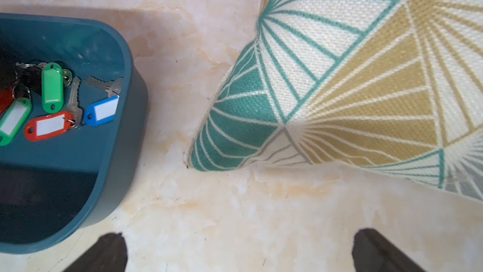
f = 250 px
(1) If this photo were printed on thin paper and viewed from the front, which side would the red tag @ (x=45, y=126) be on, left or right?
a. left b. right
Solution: a
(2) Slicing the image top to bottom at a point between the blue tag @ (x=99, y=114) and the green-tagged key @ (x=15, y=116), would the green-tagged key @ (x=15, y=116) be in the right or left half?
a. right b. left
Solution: b
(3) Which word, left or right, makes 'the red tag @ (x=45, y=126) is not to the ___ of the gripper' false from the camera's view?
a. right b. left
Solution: b
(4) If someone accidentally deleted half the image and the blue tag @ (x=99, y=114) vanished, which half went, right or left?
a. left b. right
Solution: a
